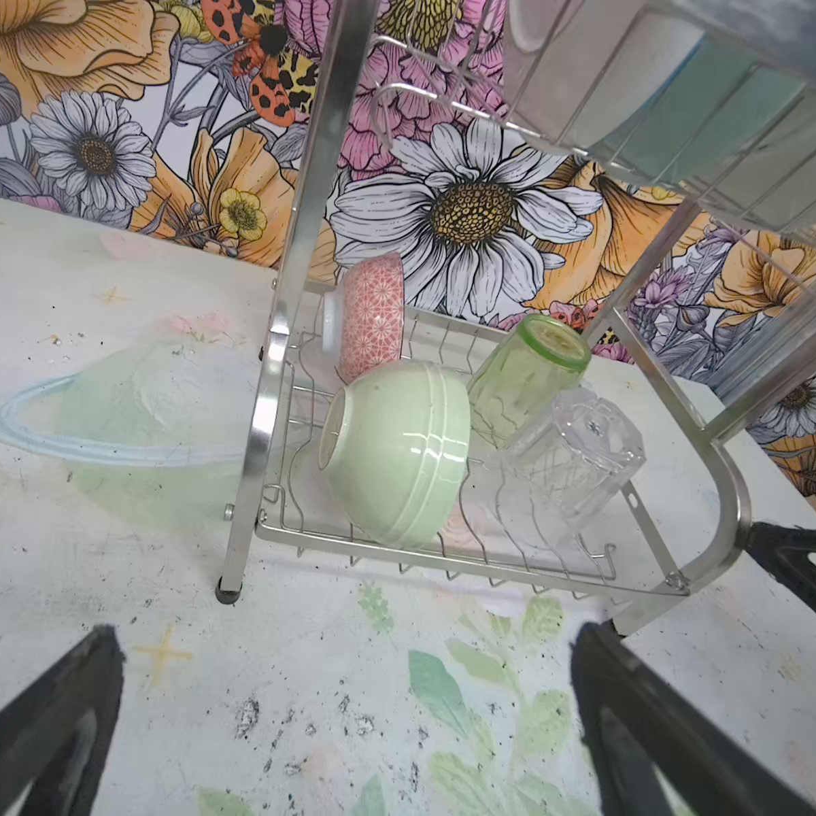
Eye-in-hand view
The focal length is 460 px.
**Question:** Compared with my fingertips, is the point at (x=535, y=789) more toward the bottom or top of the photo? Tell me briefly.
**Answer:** The point at (x=535, y=789) is closer to the bottom edge than the fingertips.

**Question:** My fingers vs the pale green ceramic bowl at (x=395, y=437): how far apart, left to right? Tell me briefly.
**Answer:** About 2.7 cm right.

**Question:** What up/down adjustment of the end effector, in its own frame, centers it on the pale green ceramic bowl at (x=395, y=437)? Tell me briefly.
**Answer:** Go 4.3 cm down.

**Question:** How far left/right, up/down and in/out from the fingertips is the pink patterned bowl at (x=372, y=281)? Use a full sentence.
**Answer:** The move is 2.1 cm right, 0.5 cm up and 27.4 cm forward.

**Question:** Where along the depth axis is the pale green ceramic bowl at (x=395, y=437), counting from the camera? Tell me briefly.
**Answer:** It's roughly 24.7 cm from the lens.

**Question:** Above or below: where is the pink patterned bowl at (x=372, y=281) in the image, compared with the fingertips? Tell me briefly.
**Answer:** In the image, the pink patterned bowl at (x=372, y=281) is above the fingertips.

